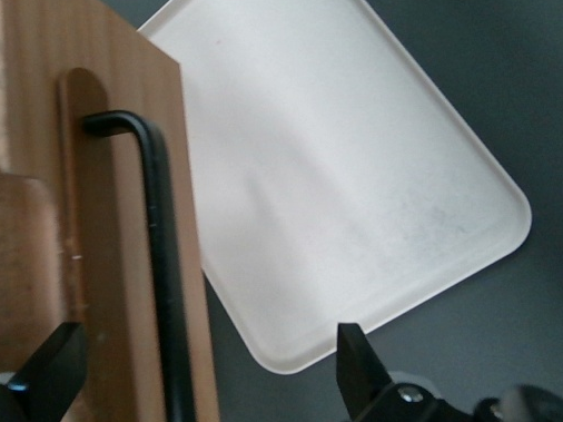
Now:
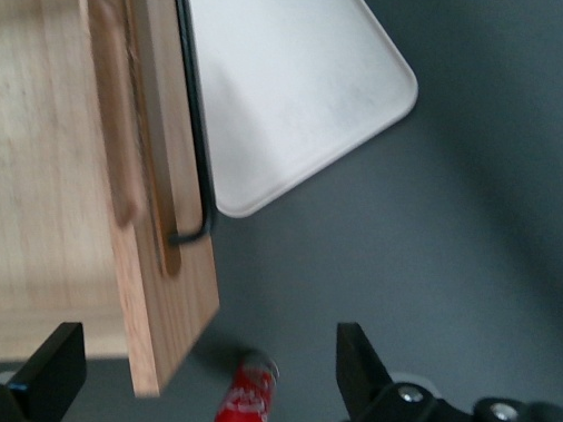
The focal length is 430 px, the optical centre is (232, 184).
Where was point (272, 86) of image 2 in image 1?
[326, 205]
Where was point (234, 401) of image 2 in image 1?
out of view
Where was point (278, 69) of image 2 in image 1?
[334, 184]
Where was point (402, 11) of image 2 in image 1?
[500, 111]
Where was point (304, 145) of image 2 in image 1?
[370, 283]
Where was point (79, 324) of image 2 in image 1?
on the gripper
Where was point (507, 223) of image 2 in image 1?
out of view
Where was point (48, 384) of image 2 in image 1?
on the gripper
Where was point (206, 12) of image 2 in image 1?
[243, 114]
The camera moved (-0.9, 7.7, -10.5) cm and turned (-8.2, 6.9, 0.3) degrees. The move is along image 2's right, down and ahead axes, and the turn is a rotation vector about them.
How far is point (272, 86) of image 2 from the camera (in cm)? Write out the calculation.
In image 1: (326, 205)
Lens distortion: small
Corrected for the turn = (326, 205) rotated by (8.2, -6.9, -0.3) degrees = (273, 143)
Parallax in y = 143 − 86 = 57 px
Pixels from centre = 143 − 184 = -41 px
Depth = (focal length × move down − pixels from centre × move ahead) / parallax = (430 × 7.7 − (-41) × (-10.5)) / 57 = (3311 − 430.5) / 57 = 2880.5 / 57 = 50.5 cm
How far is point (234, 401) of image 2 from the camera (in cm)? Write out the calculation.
In image 1: out of view, so can't triangulate
Estimated depth ≈ 44.6 cm
